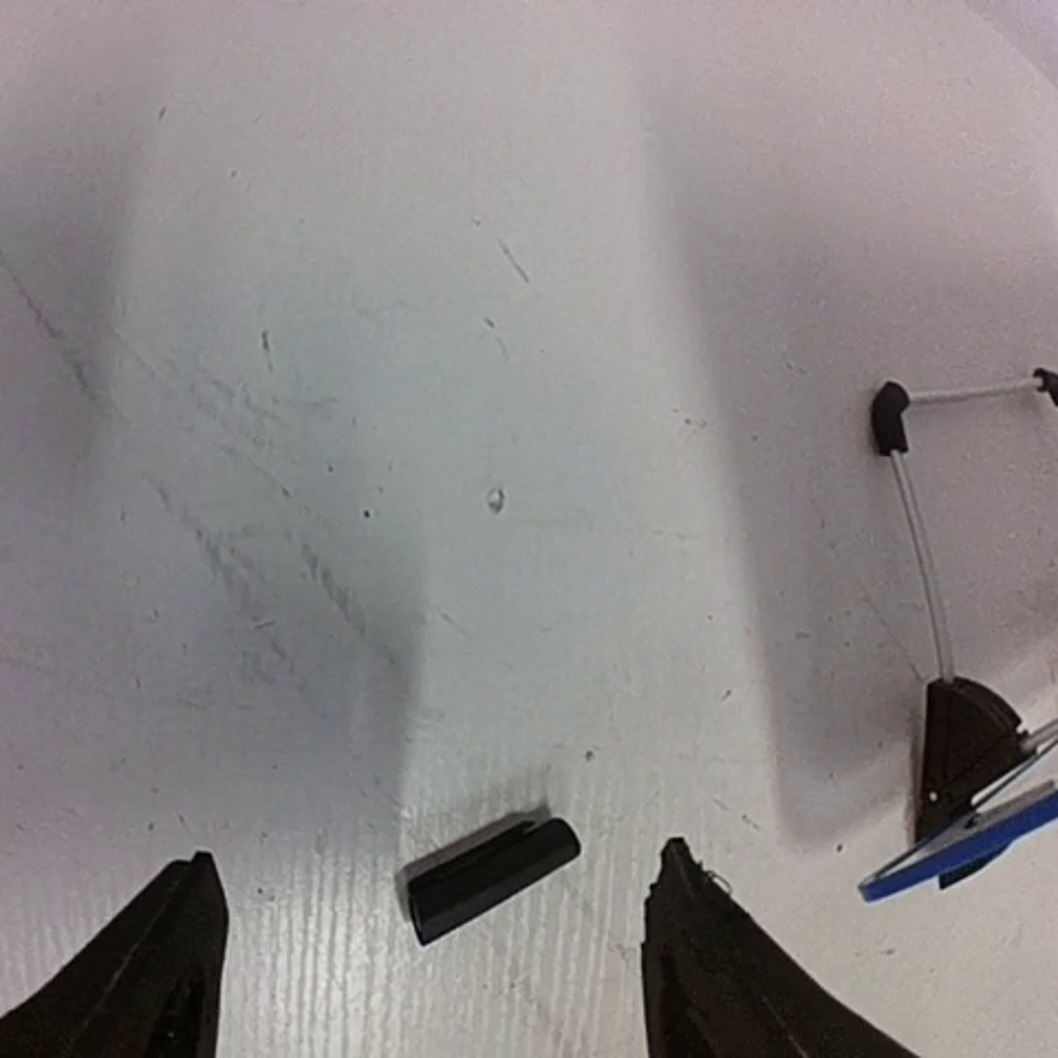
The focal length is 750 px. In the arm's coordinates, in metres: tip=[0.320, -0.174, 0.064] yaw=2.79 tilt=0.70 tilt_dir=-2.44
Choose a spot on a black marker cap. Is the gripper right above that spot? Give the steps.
Black marker cap: pixel (492, 880)
Where the gripper would land: (332, 803)
Offset right in the image ≈ 0.034 m
Offset up in the image ≈ -0.020 m
Image right, in the arm's axes = (cos(yaw), sin(yaw)) = (cos(2.79), sin(2.79)) = (-0.939, 0.344)
Image up, in the arm's axes = (-sin(yaw), cos(yaw)) = (-0.344, -0.939)
Move = offset right · image right + offset up · image up = 0.034 · (-0.939, 0.344) + (-0.020) · (-0.344, -0.939) = (-0.025, 0.030) m
Target = tip + move = (0.320, -0.174) + (-0.025, 0.030) = (0.295, -0.144) m
Distance to move = √((-0.025)² + 0.030²) = 0.039 m
Lined up (within 0.02 m)? 0.039 ≥ 0.02, so no
